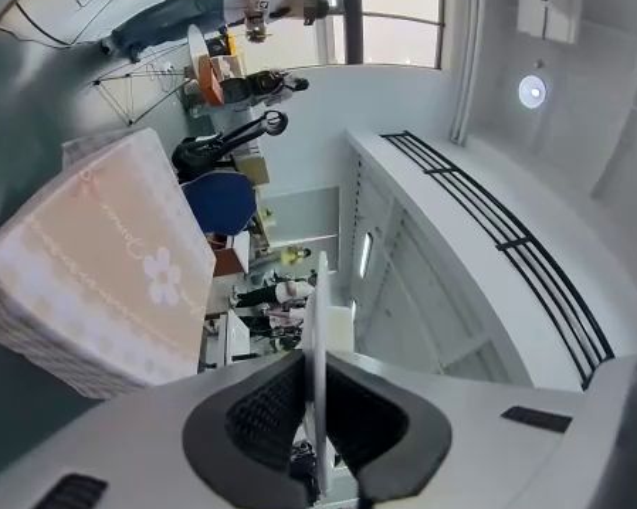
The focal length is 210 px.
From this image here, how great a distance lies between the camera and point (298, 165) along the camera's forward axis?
3.963 metres

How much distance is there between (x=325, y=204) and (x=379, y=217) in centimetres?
157.5

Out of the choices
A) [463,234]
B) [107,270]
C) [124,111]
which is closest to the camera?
[107,270]

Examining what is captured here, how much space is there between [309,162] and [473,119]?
3.505 metres

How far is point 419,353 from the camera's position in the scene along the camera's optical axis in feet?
9.383

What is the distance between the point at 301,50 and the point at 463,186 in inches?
129.35

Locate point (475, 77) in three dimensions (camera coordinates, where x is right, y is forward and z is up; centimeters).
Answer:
(287.2, 264.9, 312.0)

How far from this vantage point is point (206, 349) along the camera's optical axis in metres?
1.494

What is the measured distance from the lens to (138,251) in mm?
425

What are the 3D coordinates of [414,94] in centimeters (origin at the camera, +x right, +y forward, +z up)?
(184.3, 324.8, 296.9)

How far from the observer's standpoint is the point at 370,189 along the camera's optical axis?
3810 millimetres

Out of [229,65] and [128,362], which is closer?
[128,362]

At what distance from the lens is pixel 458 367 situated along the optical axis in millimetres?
2027

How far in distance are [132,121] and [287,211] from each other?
3.752 meters

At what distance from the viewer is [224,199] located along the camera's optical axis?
4.075 feet

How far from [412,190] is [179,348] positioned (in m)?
2.439

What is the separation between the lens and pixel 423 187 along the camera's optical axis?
2.270m

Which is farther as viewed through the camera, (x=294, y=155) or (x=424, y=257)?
(x=294, y=155)

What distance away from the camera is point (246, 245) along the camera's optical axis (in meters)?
2.288

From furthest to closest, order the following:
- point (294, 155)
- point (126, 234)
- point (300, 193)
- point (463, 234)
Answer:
point (300, 193), point (294, 155), point (463, 234), point (126, 234)

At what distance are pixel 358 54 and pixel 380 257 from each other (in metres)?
3.577

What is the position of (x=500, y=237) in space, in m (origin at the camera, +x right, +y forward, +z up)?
(1.958, 1.933, 0.167)

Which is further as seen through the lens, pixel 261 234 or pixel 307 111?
pixel 261 234
